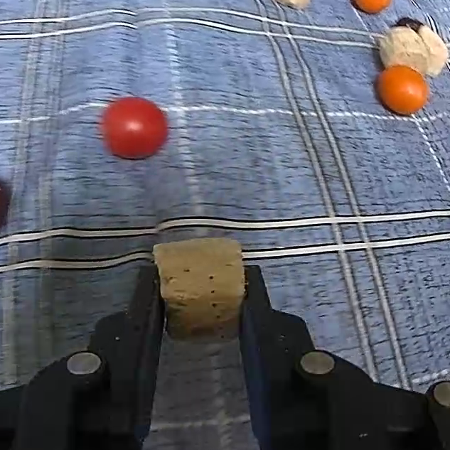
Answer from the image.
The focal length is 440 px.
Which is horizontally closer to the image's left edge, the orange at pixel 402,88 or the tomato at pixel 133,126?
The tomato.
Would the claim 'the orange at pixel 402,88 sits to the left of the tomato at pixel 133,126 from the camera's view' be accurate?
No.
